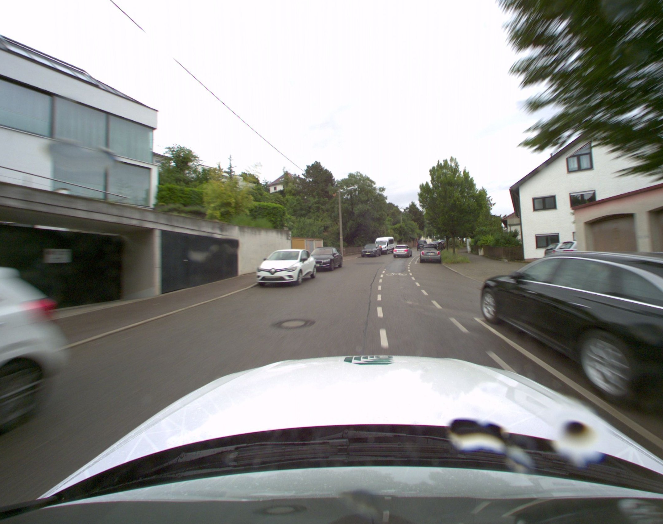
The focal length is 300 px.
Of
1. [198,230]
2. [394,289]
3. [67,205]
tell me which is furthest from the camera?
[198,230]

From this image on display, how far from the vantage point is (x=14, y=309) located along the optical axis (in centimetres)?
306

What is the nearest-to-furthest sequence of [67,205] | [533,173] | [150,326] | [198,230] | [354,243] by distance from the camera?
[150,326] → [67,205] → [198,230] → [533,173] → [354,243]

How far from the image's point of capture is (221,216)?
63.7 feet

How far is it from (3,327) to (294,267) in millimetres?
9441

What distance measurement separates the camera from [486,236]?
30.7 meters

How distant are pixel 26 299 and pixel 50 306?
18 centimetres

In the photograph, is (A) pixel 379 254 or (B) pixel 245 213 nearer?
(B) pixel 245 213

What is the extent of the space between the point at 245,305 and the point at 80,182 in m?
17.1

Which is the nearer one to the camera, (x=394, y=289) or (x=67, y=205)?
(x=67, y=205)

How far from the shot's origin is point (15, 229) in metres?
8.91

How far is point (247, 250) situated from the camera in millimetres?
17501

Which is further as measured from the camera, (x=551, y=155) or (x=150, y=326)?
(x=150, y=326)

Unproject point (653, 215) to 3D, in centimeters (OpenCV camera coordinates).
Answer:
(1031, -144, 842)

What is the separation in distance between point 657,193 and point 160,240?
16286mm

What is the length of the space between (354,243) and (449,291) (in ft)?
128

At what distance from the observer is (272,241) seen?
20754 mm

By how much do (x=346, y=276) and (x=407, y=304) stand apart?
7755 mm

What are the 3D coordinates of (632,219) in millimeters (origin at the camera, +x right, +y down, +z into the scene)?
(10487, -1431, 9233)

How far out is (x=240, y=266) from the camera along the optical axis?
55.0 feet

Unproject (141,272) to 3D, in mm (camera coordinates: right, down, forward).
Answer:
(-6604, 331, 11412)

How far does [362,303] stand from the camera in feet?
27.4

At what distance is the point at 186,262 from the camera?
12373 mm
